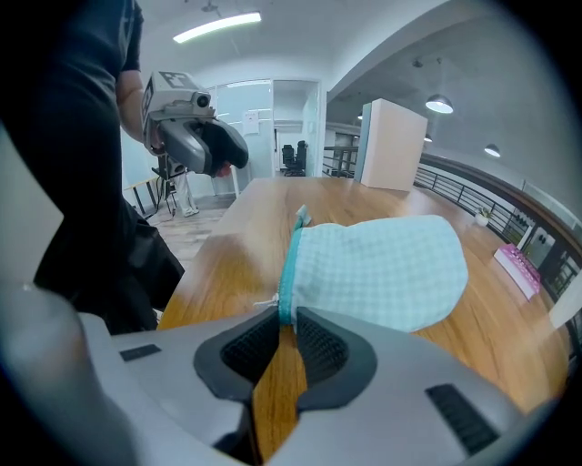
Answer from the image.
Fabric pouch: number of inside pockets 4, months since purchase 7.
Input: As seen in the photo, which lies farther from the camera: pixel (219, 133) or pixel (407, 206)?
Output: pixel (407, 206)
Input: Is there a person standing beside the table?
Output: Yes, a person in dark clothes is standing beside it.
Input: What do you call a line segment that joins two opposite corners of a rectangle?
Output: A diagonal
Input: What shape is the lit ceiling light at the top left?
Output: A long, thin bar
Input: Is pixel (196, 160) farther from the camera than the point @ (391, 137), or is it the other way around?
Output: point @ (391, 137)
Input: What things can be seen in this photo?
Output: A checked fabric pouch, wooden table, person, hand-held gripper, pink box-like item, small plant, railing and ceiling lights
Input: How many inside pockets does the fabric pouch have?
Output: 4 inside pockets
